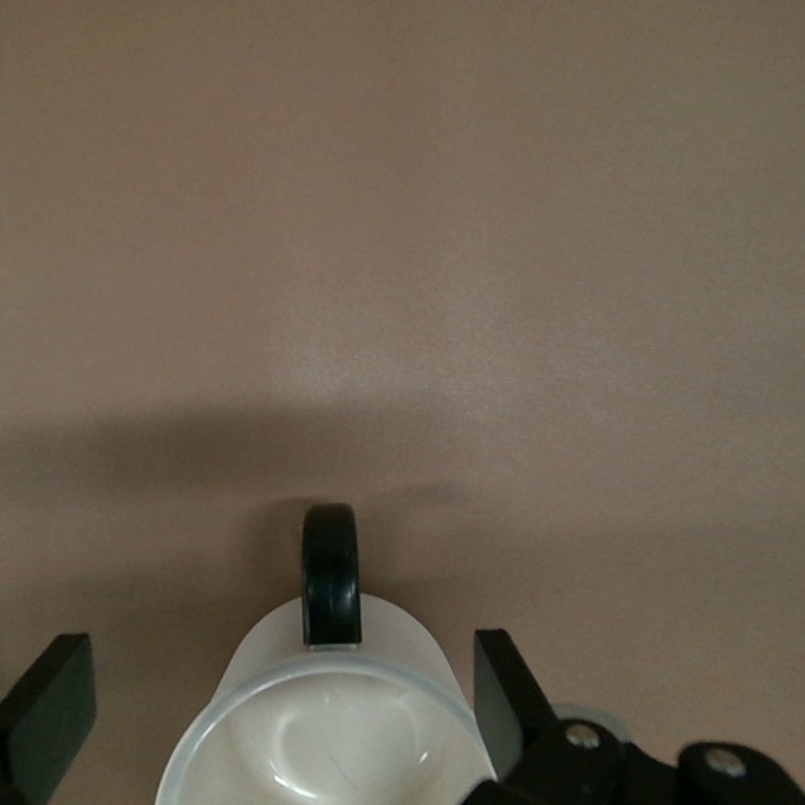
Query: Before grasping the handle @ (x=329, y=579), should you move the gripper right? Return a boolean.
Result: true
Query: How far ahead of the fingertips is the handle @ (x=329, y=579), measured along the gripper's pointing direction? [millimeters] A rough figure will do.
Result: 21 mm
